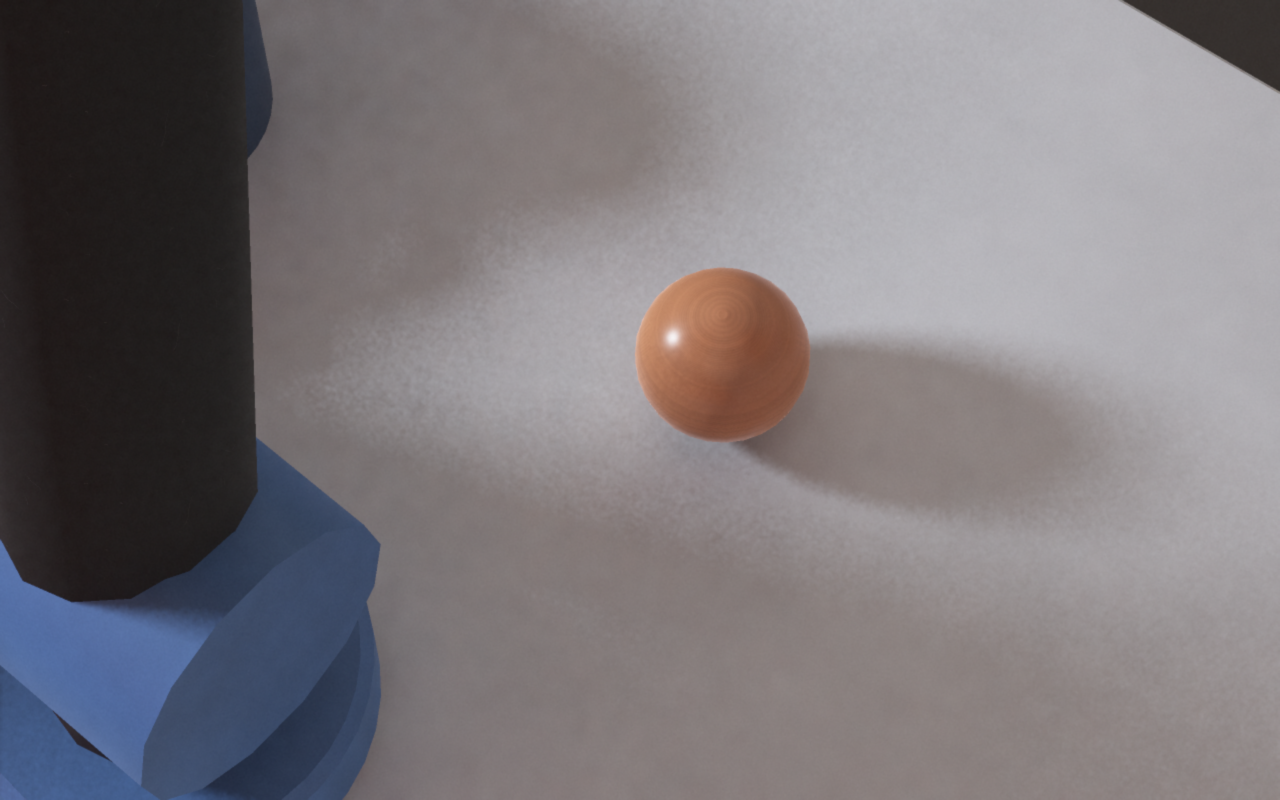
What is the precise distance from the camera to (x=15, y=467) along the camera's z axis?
1.049 m

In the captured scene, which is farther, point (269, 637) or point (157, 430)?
point (269, 637)

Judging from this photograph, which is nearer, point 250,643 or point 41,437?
point 41,437

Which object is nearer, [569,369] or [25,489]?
[25,489]

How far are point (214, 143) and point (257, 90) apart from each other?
1.261ft

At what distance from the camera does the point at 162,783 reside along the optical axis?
3.697 feet

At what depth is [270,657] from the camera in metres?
1.133

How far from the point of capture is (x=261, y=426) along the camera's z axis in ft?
4.240

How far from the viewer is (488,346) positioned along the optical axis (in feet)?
4.278

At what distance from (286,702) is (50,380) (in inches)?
7.87

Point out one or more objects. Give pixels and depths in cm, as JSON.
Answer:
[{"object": "ball", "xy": [722, 355], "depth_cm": 124.1}]

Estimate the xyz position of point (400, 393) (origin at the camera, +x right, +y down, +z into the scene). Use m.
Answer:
(-0.079, -0.002, 1.297)

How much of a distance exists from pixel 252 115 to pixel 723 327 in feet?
0.625

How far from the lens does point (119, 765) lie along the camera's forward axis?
43.95 inches

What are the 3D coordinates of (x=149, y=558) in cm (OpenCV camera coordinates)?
(-13.5, 4.4, 107.7)

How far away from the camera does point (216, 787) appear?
3.935ft

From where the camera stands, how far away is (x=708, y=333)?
1242 mm

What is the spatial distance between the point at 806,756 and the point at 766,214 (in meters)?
0.196
